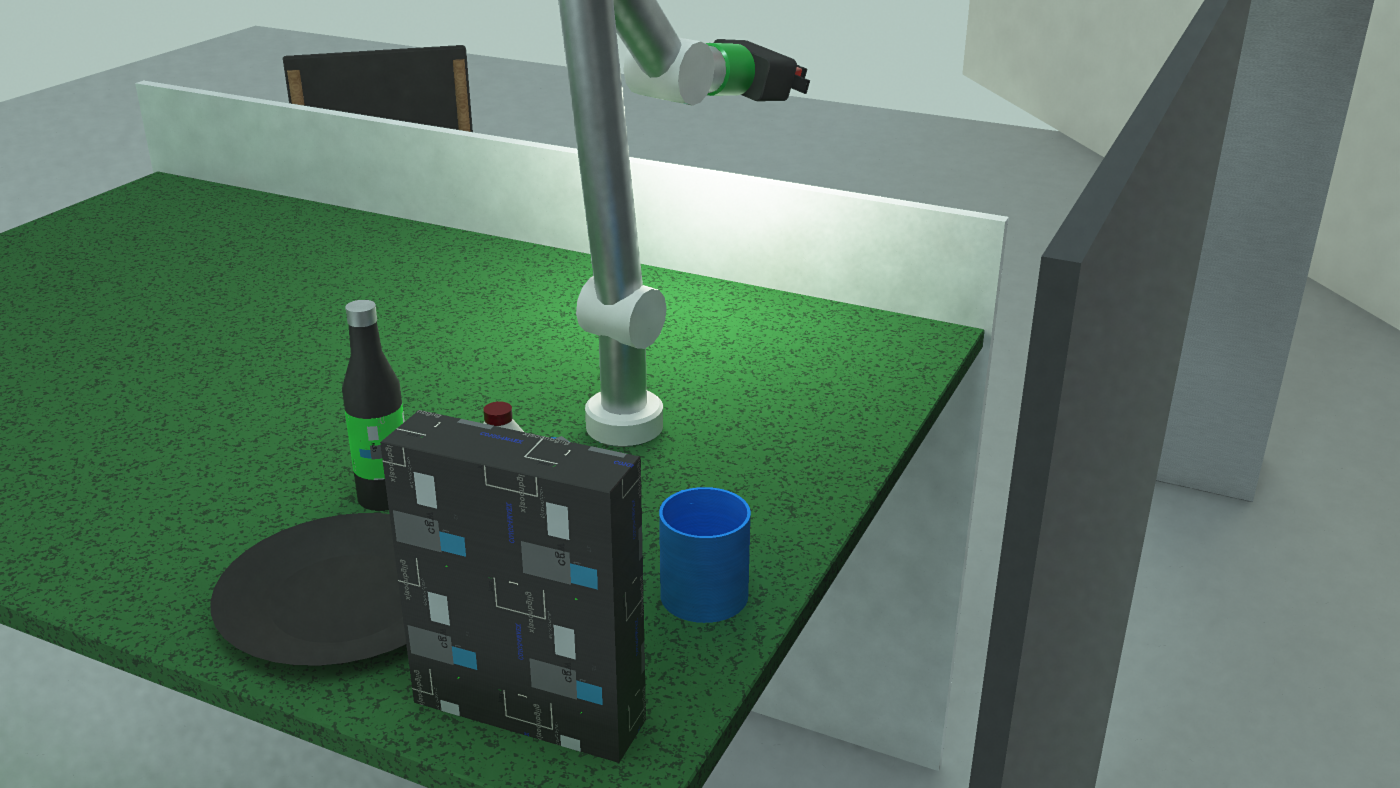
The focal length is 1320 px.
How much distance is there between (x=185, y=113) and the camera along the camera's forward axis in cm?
232.1

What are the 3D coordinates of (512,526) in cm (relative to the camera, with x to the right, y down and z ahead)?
(-14.6, 10.3, 102.6)

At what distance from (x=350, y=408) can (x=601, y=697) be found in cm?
47.8

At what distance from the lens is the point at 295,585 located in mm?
1310

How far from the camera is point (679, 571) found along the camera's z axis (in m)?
1.247

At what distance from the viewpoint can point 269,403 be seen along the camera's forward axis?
164.6 centimetres

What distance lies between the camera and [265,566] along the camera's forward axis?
52.12 inches

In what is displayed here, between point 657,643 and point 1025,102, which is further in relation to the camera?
point 1025,102

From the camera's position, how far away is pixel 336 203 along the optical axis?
2.260 m

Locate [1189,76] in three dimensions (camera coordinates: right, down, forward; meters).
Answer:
(0.371, -0.241, 1.001)

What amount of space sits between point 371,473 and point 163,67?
5.512 metres

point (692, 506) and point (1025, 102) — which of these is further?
point (1025, 102)

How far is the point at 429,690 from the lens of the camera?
1.151m

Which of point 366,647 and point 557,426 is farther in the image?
point 557,426

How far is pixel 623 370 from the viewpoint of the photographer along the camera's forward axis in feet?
5.003

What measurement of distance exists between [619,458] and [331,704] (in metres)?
0.376

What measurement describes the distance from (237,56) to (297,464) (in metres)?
5.467

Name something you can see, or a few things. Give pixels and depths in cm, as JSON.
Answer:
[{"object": "bottle", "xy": [369, 404], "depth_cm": 137.2}, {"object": "plate", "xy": [314, 593], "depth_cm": 129.9}]
